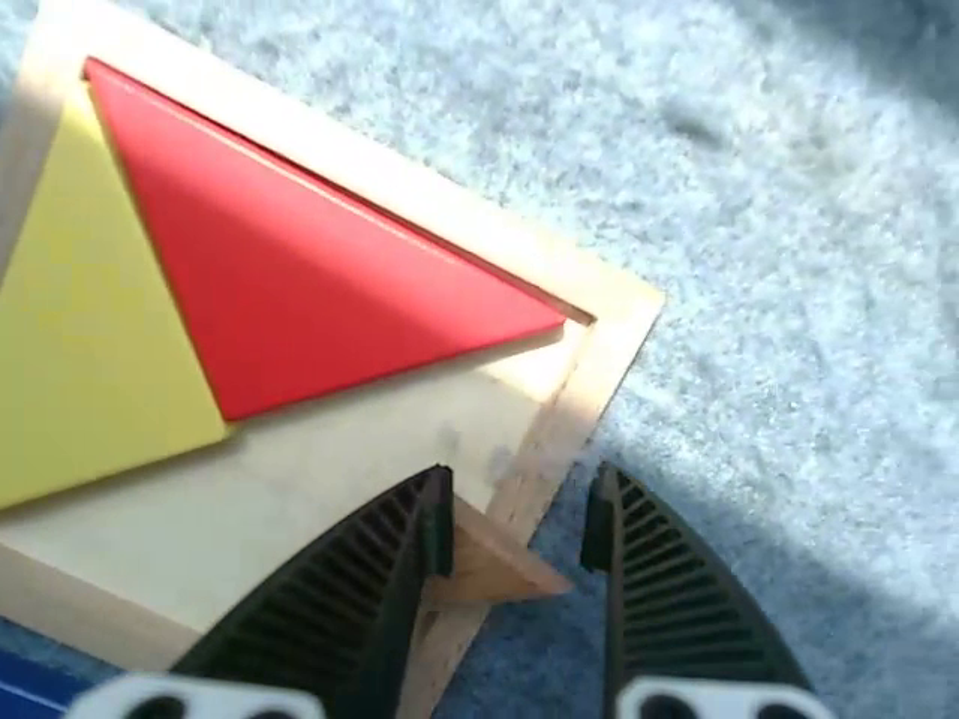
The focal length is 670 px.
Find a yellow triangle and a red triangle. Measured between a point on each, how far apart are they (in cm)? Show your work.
Yellow triangle: at (105, 393), depth ≈ 13.0 cm
Red triangle: at (310, 295), depth ≈ 12.6 cm
Gap in the image plane ≈ 4.4 cm
Depth gap = 13.0 - 12.6 = 0.4 cm
Distance = √(gap in the image plane² + depth gap²) = √(4.4² + 0.4²) = 4.4 cm
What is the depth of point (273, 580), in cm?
9.3
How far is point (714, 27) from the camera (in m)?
0.124
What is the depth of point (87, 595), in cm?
14.5
